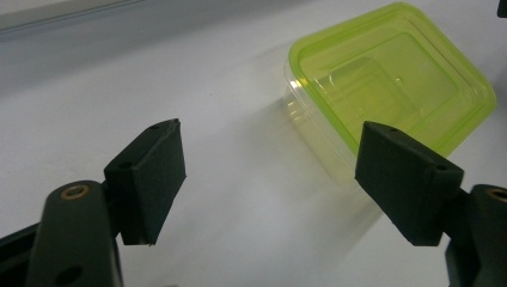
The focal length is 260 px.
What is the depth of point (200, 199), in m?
0.158
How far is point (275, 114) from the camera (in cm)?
19.8
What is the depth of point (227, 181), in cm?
16.7
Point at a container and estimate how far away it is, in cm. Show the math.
Pixel: (379, 69)
Edges: (297, 126), (468, 61)
Size in pixels = sqrt((468 - 297)^2 + (126 - 61)^2) = 183 px
Physical size: about 14.8 cm
Distance from the camera = focal length * physical size / size in pixels = 260 * 14.8 / 183 = 21.0 cm
